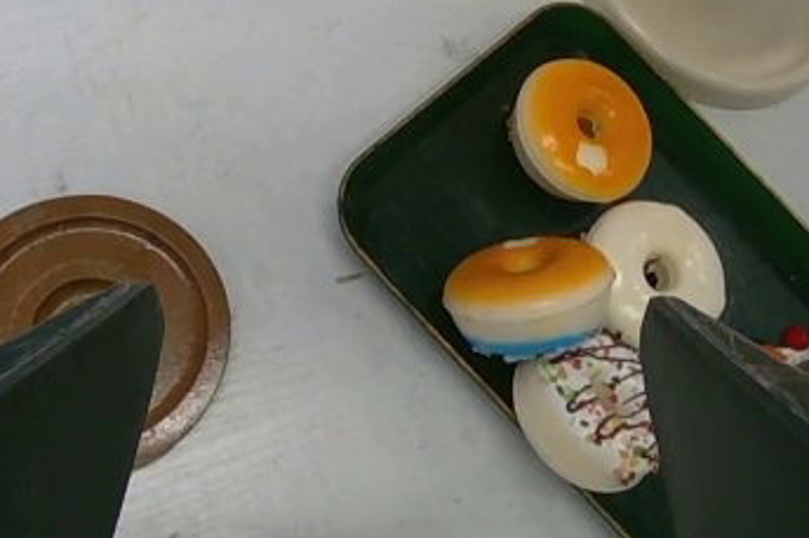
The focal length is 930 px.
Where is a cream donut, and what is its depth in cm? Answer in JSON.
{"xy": [523, 299], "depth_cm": 35.4}
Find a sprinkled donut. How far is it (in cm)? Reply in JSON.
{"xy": [582, 400], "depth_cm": 35.5}
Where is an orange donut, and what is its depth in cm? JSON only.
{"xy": [582, 130], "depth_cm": 42.4}
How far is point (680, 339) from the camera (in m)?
0.13
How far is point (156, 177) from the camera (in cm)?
38.7
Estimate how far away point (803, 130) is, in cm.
50.3
